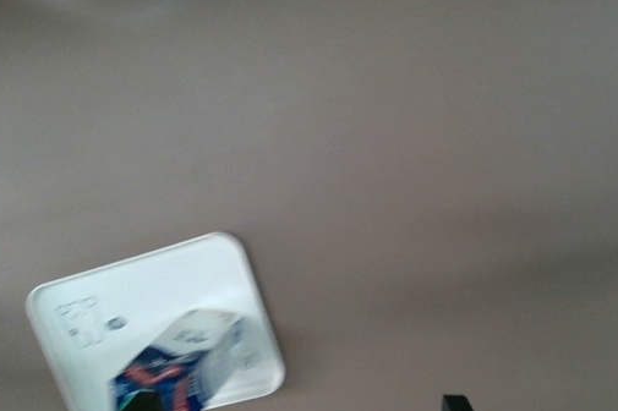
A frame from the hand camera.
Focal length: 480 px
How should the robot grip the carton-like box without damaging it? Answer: Gently, by its opposite sides
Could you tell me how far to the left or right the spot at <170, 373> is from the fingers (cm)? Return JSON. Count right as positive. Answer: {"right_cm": -14.2}
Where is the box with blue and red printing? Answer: It is on the white tray.
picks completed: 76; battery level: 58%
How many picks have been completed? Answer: 76 picks have been completed.
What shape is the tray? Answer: The tray is a rectangle with rounded corners.
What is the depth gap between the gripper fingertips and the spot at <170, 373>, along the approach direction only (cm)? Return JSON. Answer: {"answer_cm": 26.6}
